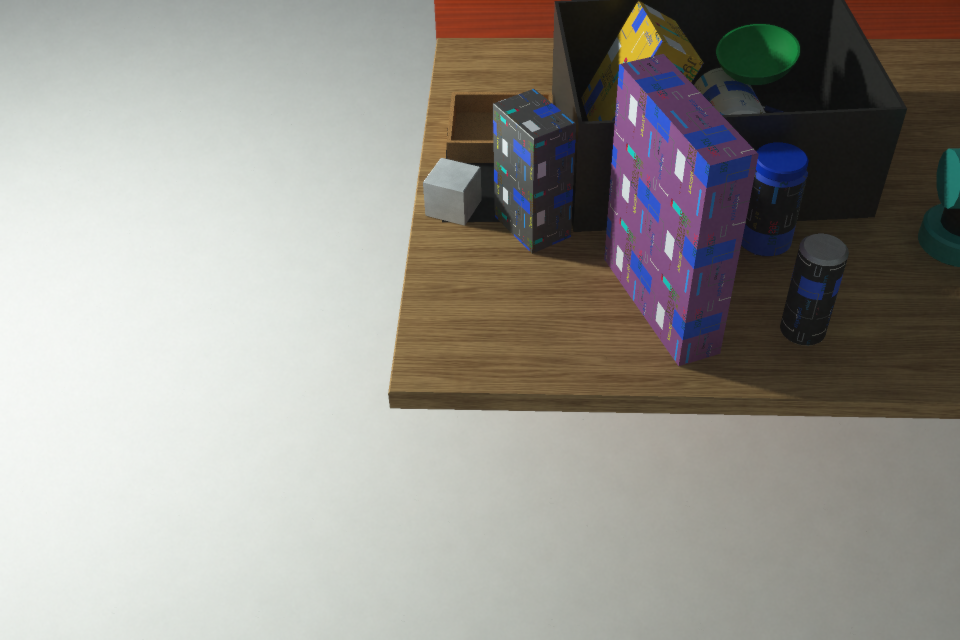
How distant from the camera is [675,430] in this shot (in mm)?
2100

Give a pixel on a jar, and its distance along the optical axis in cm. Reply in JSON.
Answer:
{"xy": [775, 199], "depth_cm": 131.7}

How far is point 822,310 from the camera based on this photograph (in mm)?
1232

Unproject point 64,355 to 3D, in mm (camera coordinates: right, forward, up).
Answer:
(-871, 2281, -74)

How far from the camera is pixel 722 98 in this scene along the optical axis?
55.95 inches

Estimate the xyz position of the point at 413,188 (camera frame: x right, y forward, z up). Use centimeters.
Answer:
(-16.2, 265.5, 32.1)

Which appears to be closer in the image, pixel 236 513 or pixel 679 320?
pixel 679 320

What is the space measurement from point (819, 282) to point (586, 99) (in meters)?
0.486

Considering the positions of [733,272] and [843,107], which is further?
[843,107]

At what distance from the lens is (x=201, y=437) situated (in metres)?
2.115

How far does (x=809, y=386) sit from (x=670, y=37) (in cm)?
47.4

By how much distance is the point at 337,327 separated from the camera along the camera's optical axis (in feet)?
7.614

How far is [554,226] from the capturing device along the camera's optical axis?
4.570 ft

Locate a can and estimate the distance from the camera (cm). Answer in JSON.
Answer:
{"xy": [813, 289], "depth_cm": 121.0}

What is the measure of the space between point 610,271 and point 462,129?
36.5 cm

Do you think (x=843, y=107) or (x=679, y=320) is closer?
(x=679, y=320)

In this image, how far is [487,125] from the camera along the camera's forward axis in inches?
63.12

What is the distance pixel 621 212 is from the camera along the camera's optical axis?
1296 millimetres

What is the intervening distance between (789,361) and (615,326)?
20.5 centimetres
